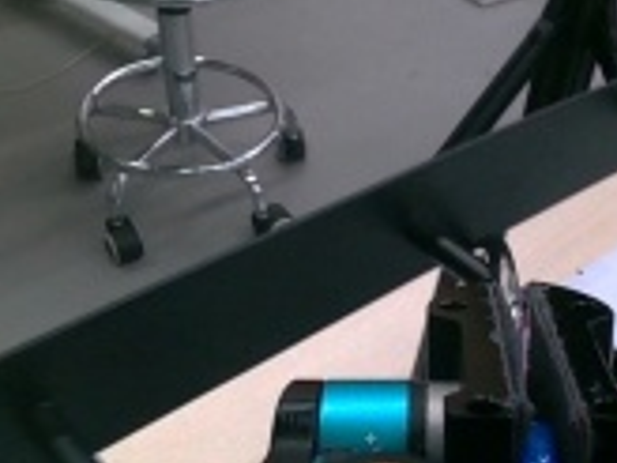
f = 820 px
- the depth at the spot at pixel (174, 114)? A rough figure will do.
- 1.35 m
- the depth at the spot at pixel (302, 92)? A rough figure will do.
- 1.68 m
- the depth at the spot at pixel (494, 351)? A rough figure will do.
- 0.10 m
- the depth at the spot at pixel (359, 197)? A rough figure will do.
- 0.13 m
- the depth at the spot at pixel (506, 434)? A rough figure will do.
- 0.08 m
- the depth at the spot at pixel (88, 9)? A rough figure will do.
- 1.76 m
